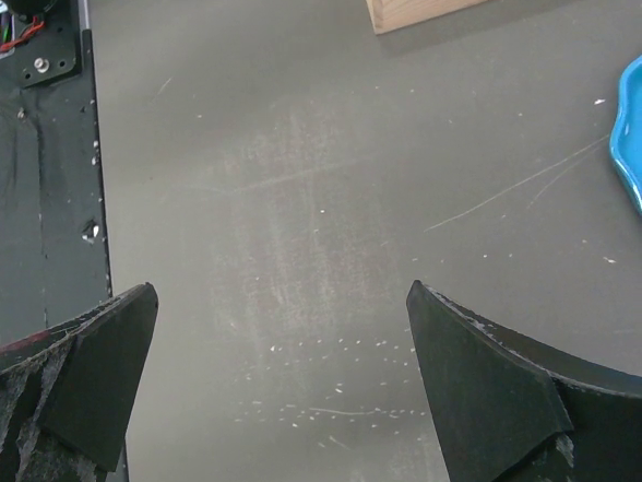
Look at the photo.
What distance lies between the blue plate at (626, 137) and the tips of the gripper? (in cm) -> 27.4 centimetres
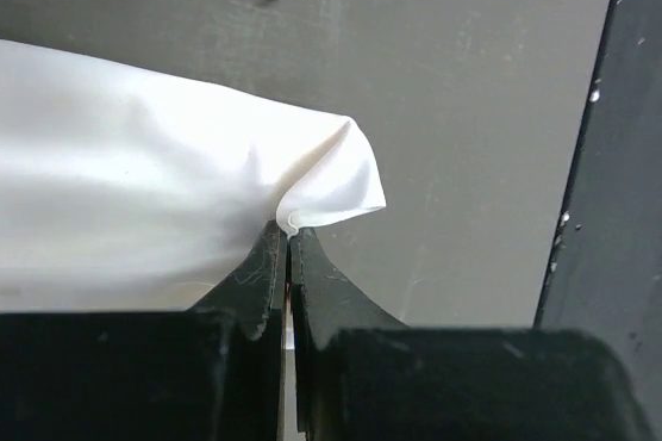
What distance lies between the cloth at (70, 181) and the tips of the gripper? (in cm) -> 6.7 centimetres
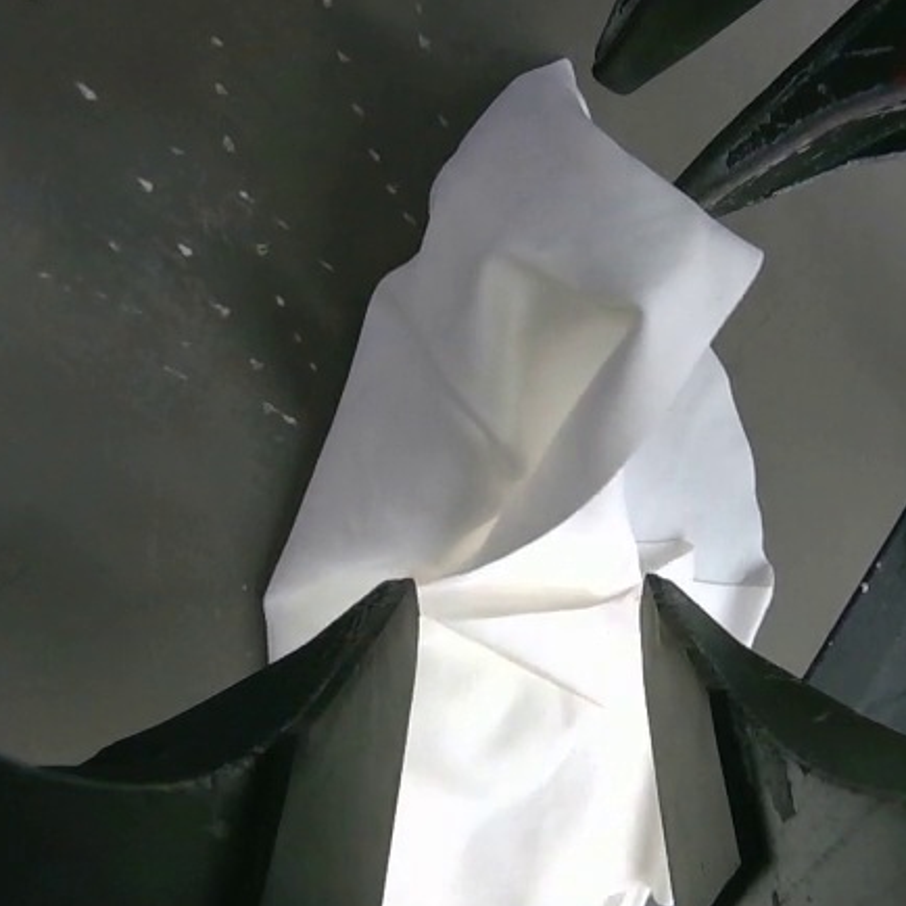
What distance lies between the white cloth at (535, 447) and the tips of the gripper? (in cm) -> 3.1 centimetres
